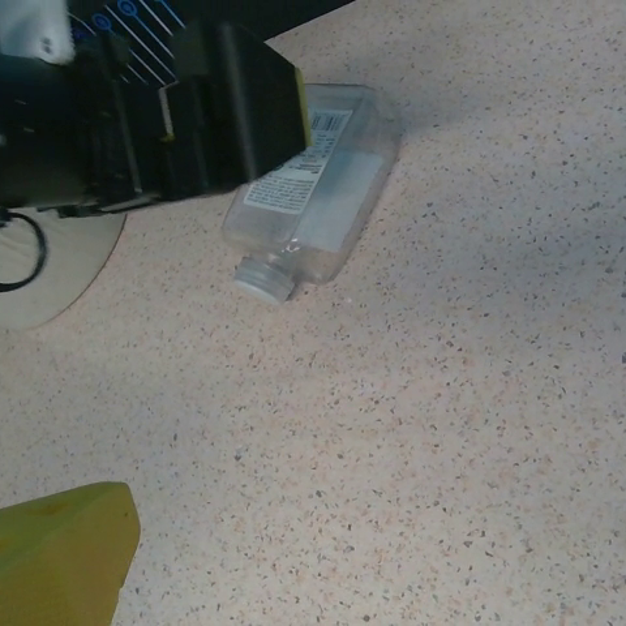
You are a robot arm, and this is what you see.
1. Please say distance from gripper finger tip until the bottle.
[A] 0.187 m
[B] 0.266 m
B
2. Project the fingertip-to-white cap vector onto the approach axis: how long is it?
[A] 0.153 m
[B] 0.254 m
B
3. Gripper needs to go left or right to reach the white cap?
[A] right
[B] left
B
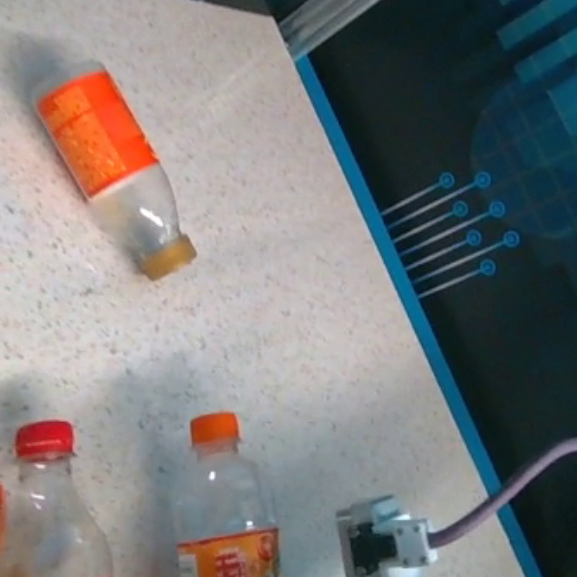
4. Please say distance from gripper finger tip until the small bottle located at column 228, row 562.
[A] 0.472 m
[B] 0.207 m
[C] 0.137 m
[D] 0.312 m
D
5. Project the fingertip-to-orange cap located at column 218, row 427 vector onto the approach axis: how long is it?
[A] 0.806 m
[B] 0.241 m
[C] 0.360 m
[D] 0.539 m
B
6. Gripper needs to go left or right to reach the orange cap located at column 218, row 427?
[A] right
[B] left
B
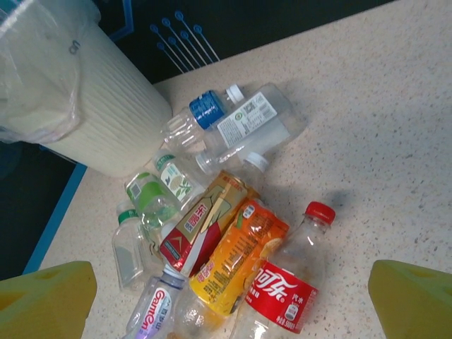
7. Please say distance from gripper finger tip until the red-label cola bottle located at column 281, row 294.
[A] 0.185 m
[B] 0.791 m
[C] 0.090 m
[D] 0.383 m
A
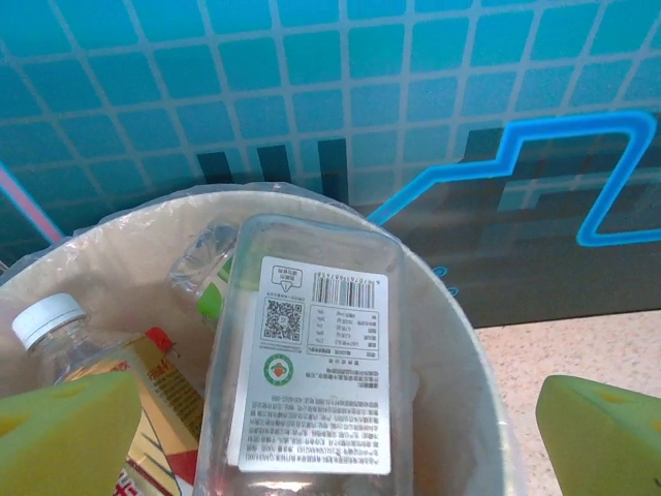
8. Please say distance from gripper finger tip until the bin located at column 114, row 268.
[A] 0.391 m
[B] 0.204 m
B
